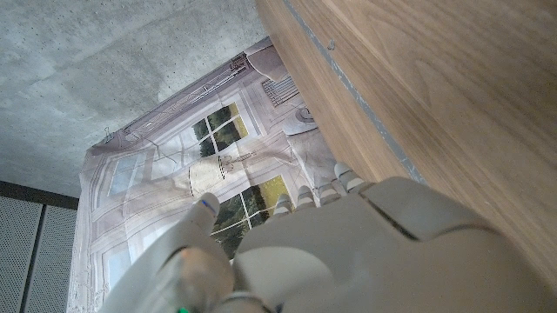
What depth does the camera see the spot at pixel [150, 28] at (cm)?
72.9 cm
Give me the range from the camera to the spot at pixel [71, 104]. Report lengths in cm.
84.0 cm
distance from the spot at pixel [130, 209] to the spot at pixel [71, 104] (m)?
0.629 m
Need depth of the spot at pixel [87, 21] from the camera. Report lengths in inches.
25.8 in
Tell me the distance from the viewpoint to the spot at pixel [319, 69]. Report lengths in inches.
15.0 in
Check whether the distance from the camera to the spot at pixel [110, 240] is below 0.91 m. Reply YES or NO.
YES
